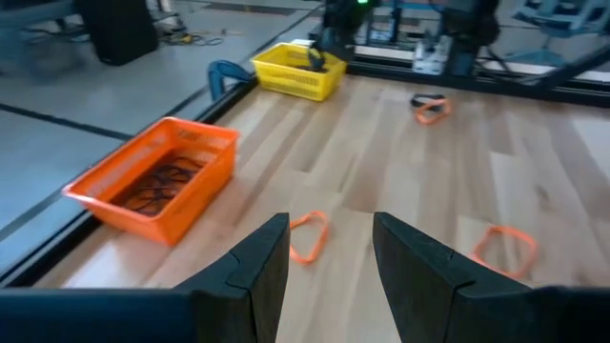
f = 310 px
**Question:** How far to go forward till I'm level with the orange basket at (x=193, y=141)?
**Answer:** 0.286 m

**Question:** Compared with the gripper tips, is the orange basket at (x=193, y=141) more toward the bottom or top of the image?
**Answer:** top

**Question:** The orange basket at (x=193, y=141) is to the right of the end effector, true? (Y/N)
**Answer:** N

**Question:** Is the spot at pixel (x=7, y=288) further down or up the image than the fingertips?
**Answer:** down

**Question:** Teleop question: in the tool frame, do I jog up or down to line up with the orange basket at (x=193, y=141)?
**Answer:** down

